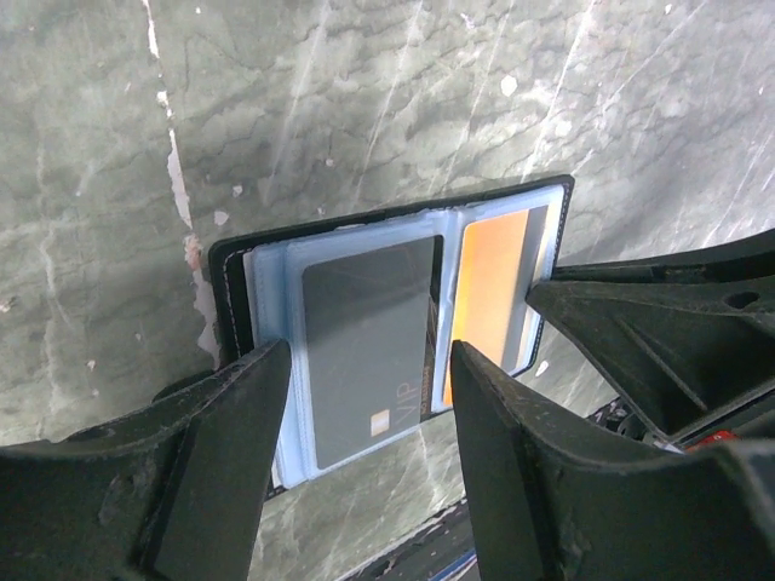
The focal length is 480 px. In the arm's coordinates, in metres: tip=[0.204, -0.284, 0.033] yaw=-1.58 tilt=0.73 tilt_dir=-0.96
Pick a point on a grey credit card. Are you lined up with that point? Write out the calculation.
Grey credit card: pixel (367, 299)
Where the gripper would land, going straight down: (359, 328)
Gap right in the image ≈ 0.004 m
Gap up in the image ≈ 0.010 m
Image right, in the arm's axes = (cos(yaw), sin(yaw)) = (cos(-1.58), sin(-1.58)) = (-0.009, -1.000)
Image up, in the arm's axes = (-sin(yaw), cos(yaw)) = (1.000, -0.009)
Move = gap right × image right + gap up × image up = 0.004 × (-0.009, -1.000) + 0.010 × (1.000, -0.009) = (0.010, -0.004) m
New position = tip + move = (0.204, -0.284) + (0.010, -0.004) = (0.214, -0.288) m
Distance to move = √(0.010² + (-0.004)²) = 0.011 m
Lined up (within 0.02 m)? 0.011 < 0.02, so yes
